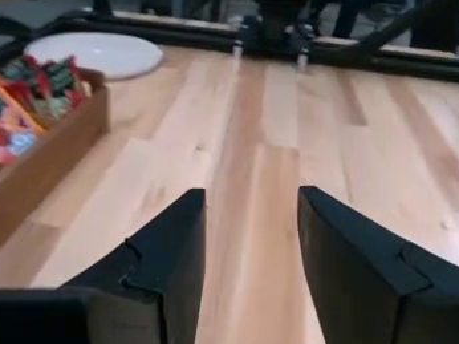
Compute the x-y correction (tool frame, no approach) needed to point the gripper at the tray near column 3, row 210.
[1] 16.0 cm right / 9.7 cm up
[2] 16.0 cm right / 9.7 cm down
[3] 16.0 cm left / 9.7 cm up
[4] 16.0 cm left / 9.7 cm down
4

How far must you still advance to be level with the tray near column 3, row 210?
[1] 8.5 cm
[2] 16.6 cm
2

